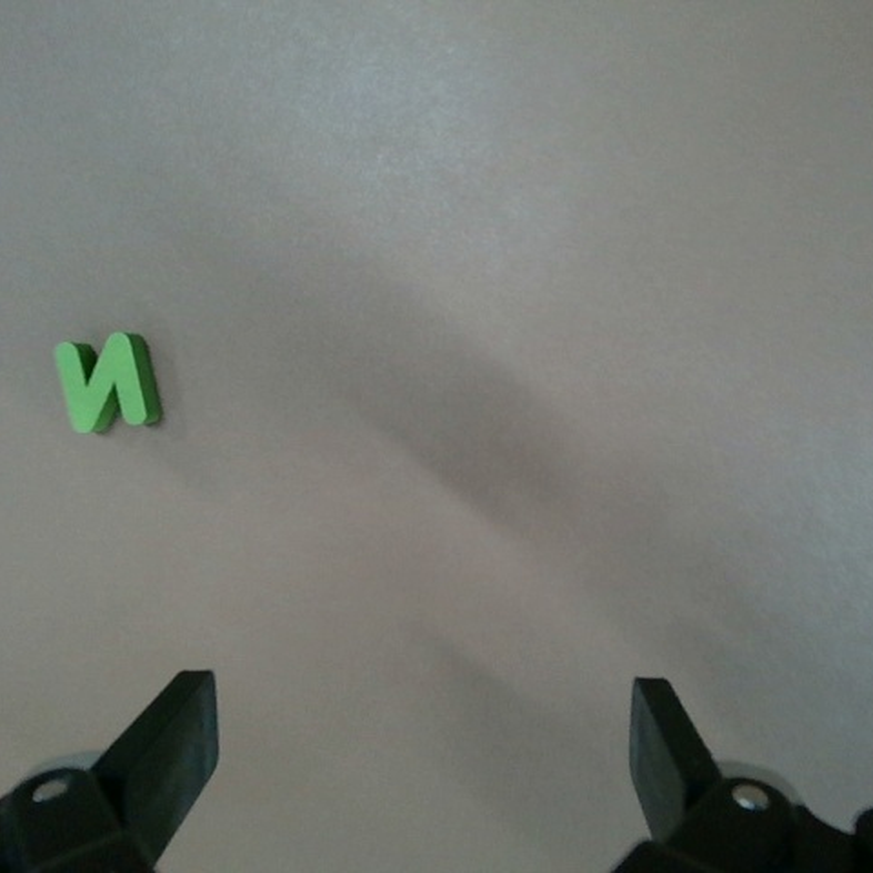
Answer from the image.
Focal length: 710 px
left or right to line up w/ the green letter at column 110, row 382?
Left, I think.
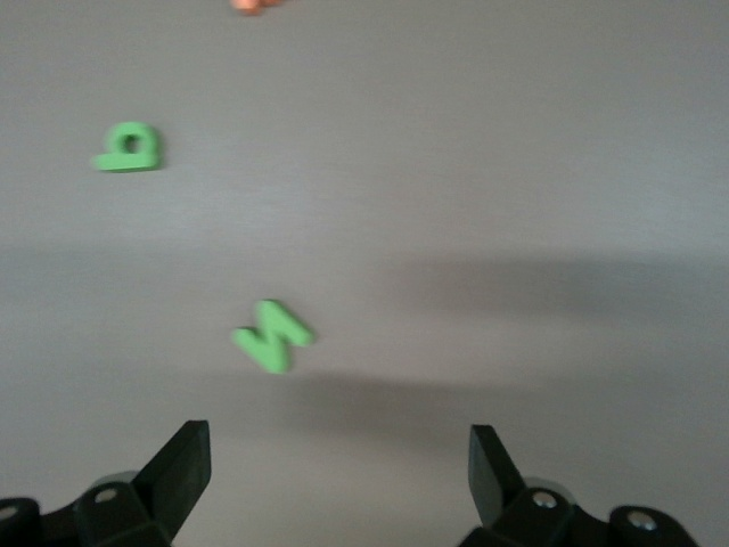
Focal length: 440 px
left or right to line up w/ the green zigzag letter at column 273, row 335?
Left, I think.
